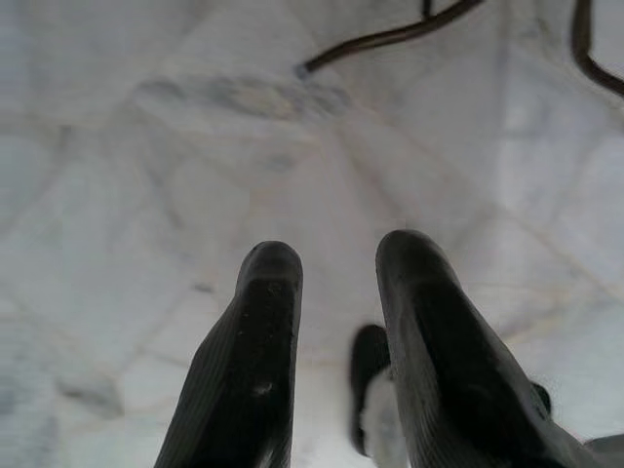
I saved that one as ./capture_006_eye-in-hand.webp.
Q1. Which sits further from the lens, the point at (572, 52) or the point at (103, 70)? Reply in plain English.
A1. The point at (103, 70) is more distant.

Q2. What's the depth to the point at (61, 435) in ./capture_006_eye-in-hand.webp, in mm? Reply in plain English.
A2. Its depth is about 629 mm.

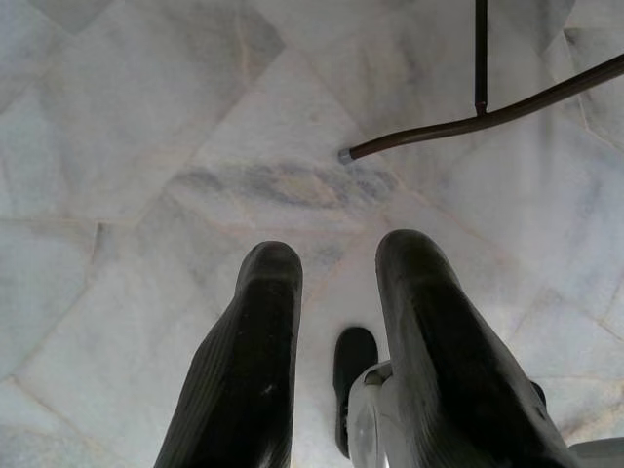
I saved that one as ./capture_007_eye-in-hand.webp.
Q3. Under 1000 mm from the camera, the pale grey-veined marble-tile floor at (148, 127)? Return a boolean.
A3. True

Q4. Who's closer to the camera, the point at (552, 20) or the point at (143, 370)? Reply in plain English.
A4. It's the point at (143, 370).

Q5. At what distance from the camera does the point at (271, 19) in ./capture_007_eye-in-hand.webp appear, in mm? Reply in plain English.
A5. Around 751 mm.

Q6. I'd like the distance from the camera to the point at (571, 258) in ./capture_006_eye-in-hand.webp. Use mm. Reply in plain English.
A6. It's roughly 684 mm from the lens.

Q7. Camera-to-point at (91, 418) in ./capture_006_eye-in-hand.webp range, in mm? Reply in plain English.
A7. Roughly 633 mm.

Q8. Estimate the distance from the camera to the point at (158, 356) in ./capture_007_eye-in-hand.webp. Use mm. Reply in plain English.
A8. The depth is 648 mm.

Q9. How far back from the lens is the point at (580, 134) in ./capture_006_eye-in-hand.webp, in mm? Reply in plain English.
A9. About 759 mm.

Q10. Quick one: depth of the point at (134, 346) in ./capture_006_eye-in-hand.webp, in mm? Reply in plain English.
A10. Roughly 649 mm from the viewpoint.

